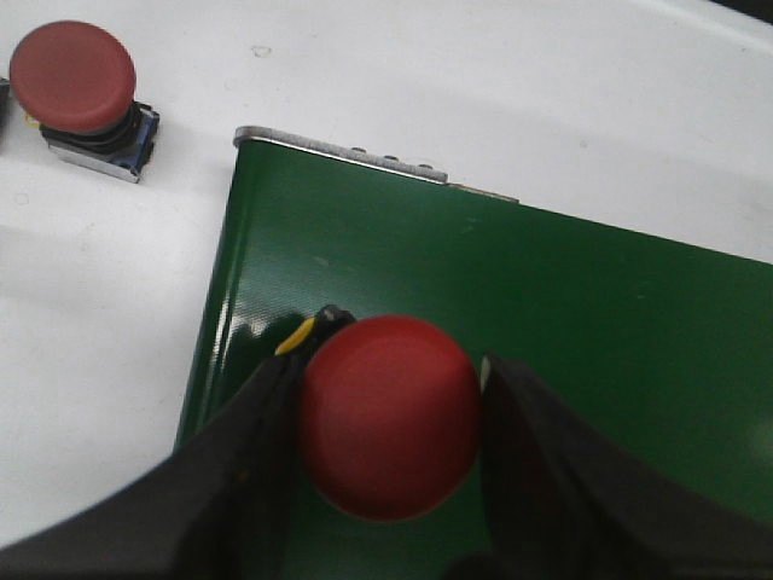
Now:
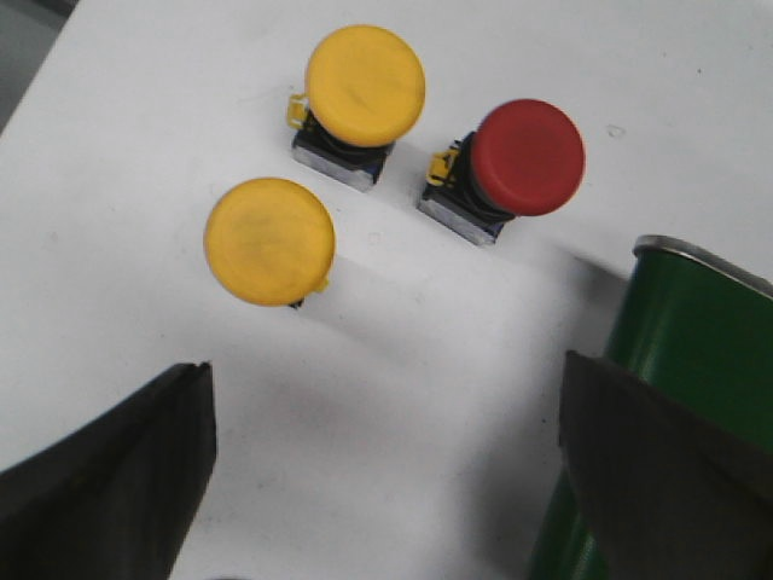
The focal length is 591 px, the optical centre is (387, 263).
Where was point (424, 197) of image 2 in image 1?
[49, 146]
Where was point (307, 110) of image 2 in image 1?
out of view
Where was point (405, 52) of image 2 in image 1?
out of view
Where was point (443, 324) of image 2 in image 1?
[116, 265]
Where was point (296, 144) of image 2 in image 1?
out of view
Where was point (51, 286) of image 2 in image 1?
out of view
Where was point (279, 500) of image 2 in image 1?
out of view
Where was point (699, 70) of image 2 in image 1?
out of view
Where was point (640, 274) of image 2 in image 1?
[235, 168]
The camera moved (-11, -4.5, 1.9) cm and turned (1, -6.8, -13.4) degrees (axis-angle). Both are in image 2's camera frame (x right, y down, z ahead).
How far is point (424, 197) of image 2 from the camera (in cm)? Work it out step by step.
In image 1: (49, 146)
Lens distortion: small
With the camera's turn undone = (49, 146) rotated by (-1, 6.8, 13.4) degrees = (169, 100)
Parallax in x = 169 - 424 = -255 px
Pixels from centre = 169 - 387 = -218 px
Depth = (focal length × move right - pixels from centre × move ahead) / parallax = (591 × (-11) - (-218) × 1.9) / (-255) = (-6501 - (-414.2)) / (-255) = -6086.8 / (-255) = 23.9 cm
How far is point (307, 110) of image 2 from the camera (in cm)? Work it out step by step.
In image 1: out of view, so can't triangulate
Depth by eye ≈ 22.1 cm
